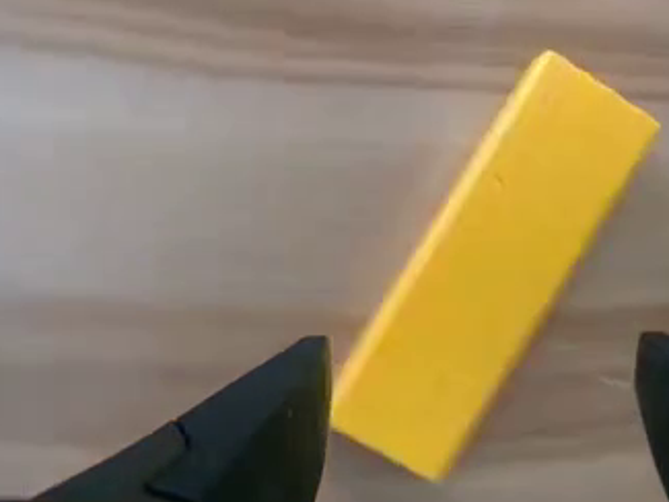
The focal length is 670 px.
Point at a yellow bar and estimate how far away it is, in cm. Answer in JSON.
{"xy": [493, 262], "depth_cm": 13.8}
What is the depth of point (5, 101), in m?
0.145
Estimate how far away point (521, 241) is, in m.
0.139
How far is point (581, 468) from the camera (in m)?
0.171
